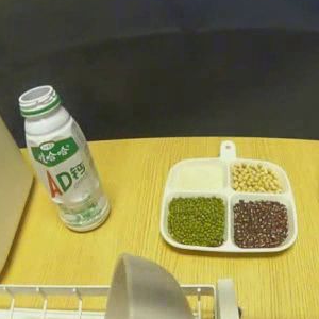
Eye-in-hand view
> Work out how far point (x=26, y=204) is from the camera's viewpoint. Answer in cm. Answer in JSON.
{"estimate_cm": 46.5}
> Find the distance between point (x=103, y=262) and the camera. Answer in cm. Answer in JSON.
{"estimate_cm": 36.4}
> So is point (x=150, y=121) further from the camera than 200 centimetres, would you say? Answer in JSON.
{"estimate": false}
